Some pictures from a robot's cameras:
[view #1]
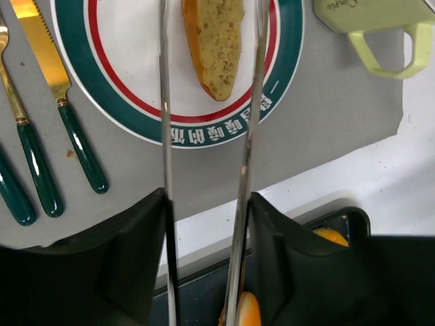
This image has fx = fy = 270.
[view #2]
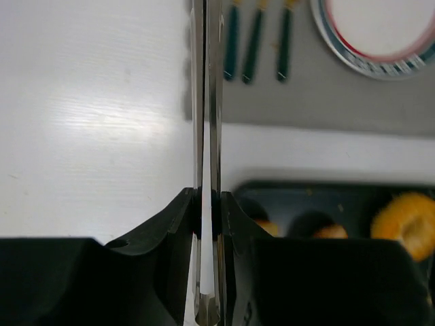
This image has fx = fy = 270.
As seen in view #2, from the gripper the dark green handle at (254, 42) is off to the right.
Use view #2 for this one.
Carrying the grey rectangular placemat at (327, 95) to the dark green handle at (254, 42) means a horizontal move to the left in the frame.
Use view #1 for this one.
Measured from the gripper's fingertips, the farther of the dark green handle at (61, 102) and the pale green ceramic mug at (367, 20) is the pale green ceramic mug.
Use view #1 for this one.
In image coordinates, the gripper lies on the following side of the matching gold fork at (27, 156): right.
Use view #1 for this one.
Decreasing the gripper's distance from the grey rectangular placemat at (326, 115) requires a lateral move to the right.
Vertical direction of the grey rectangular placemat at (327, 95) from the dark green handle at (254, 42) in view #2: down
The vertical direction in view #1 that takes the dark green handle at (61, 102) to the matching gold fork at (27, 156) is down.
